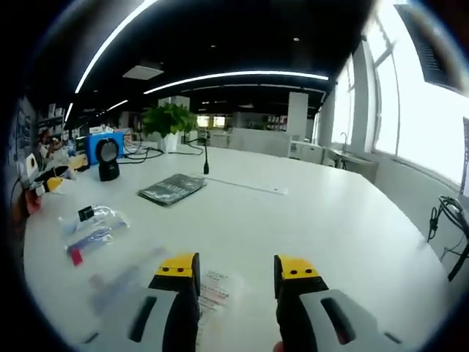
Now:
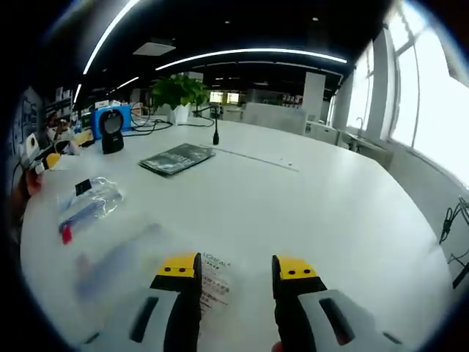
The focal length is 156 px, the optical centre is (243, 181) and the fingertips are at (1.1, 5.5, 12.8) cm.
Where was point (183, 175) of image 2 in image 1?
[180, 204]
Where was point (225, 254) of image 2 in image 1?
[224, 269]
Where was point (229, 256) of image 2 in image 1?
[228, 270]
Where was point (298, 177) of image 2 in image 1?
[288, 200]
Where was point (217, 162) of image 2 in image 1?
[209, 191]
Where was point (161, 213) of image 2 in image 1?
[165, 239]
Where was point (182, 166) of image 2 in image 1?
[178, 196]
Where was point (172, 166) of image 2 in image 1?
[169, 196]
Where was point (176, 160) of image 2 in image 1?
[172, 190]
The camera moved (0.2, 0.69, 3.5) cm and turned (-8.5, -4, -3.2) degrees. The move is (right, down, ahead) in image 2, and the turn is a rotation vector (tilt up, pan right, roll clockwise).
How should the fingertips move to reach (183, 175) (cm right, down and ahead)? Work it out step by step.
In image 1: (180, 204)
Lens distortion: small
Without the rotation = (180, 204) rotated by (8.5, 4, 3.2) degrees = (192, 177)
Shift in x = 192 − 183 = 9 px, too small to triangulate
Depth by eye ≈ 27.2 cm
Right of the camera ≈ -11.1 cm
Down from the camera ≈ -1.0 cm
Offset = (right, down, depth) − fingertips = (-11.1, -1.0, 27.2) − (1.1, 5.5, 12.8) = (-12.2, -6.5, 14.4) cm
Between the fingers? no
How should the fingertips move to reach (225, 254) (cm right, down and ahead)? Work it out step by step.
In image 1: (224, 269)
Lens distortion: too large to triangulate
Depth by eye ≈ 14.1 cm
Right of the camera ≈ -1.8 cm
Down from the camera ≈ 7.2 cm
Offset = (right, down, depth) − fingertips = (-1.8, 7.2, 14.1) − (1.1, 5.5, 12.8) = (-2.9, 1.7, 1.3) cm
Between the fingers? maybe
